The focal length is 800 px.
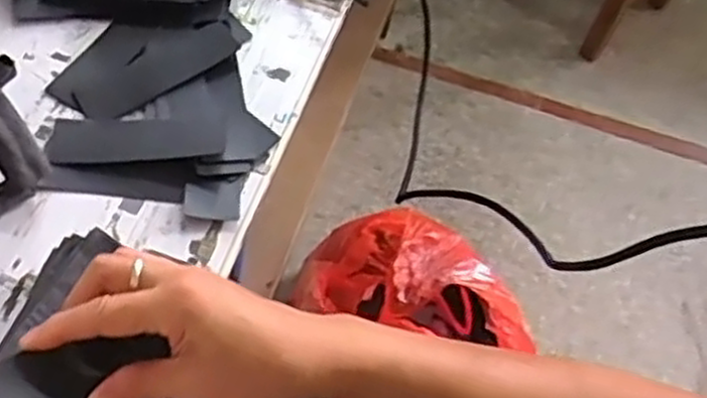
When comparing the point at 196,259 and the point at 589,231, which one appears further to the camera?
the point at 589,231

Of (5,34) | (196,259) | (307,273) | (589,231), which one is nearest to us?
(196,259)

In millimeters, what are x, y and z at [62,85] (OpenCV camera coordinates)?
(-264, -104, 692)

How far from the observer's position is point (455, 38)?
1.849 m

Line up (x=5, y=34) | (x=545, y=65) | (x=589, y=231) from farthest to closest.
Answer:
1. (x=545, y=65)
2. (x=589, y=231)
3. (x=5, y=34)

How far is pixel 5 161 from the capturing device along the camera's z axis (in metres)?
0.592

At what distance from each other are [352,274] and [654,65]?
3.169 feet

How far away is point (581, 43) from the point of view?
186.8 centimetres

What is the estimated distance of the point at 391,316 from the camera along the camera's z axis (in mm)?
1210

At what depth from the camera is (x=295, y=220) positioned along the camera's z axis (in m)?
1.299

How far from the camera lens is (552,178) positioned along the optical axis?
1.693m

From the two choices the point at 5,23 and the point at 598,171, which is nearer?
the point at 5,23

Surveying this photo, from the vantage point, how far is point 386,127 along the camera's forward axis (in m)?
1.711

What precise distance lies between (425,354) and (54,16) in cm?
48.9

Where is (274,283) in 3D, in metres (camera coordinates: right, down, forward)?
(-0.128, 0.137, 1.282)

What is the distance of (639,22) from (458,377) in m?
1.707

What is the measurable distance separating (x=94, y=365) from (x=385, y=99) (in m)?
1.380

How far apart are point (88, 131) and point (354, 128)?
1048 mm

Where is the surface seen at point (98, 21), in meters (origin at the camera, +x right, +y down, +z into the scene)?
(-0.237, -0.166, 0.715)

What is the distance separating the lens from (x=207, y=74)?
0.693 meters

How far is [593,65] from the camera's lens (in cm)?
184.0

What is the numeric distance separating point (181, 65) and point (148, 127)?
0.248 ft

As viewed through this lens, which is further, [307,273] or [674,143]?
[674,143]
